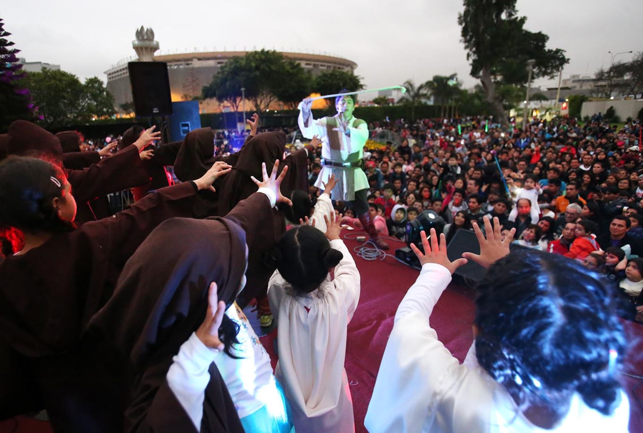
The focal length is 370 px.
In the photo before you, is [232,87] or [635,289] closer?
[635,289]

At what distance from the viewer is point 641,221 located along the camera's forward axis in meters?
4.06

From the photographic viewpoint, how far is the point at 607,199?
543cm

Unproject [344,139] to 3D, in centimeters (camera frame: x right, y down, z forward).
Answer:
(26, -86, 420)

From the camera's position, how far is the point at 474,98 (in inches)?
1465

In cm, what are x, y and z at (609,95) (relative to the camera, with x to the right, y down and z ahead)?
(2300, -969, 2983)

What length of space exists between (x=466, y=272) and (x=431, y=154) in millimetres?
8027

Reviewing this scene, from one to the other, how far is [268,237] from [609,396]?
3.70 ft

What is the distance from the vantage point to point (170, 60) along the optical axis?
53.5 metres

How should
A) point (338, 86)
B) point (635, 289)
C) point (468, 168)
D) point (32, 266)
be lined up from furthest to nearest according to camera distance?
point (338, 86), point (468, 168), point (635, 289), point (32, 266)

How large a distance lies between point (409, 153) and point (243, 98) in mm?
21019

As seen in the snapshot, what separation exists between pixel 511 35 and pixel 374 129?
33.5 ft

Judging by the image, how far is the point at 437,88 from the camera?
114 feet

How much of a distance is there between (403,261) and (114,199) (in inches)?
147

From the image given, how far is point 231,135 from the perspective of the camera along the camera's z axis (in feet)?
72.0

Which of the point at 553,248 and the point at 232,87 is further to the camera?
the point at 232,87

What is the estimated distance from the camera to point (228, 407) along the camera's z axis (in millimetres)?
1052

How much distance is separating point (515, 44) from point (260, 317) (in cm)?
2897

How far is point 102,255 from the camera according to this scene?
1438mm

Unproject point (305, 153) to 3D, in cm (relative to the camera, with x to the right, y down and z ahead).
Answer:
(-13, -50, 295)

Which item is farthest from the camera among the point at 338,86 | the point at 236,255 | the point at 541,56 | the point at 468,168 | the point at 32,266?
the point at 338,86

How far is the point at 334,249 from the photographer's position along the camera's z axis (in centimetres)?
158
